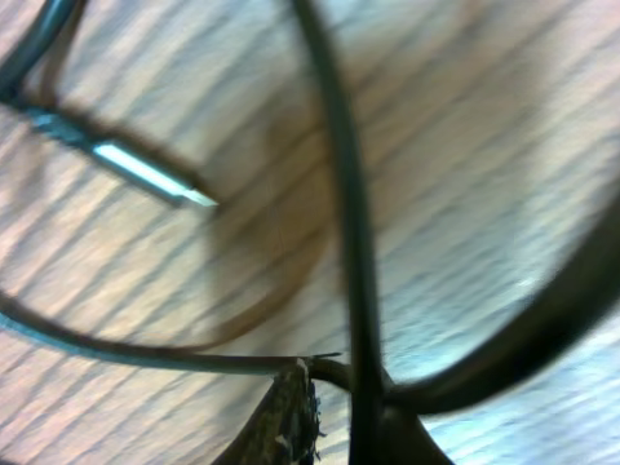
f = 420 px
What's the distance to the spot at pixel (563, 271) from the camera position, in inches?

About 4.2 inches from the camera.

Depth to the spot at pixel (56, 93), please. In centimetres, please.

I'd say 10.6 centimetres.

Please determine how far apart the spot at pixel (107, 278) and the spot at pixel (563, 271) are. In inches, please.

The distance is about 4.9 inches.

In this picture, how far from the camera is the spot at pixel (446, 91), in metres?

The spot at pixel (446, 91) sits about 0.095 metres away.

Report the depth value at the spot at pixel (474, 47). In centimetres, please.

I'd say 9.1 centimetres.

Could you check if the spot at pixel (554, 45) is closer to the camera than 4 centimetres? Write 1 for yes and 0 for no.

0

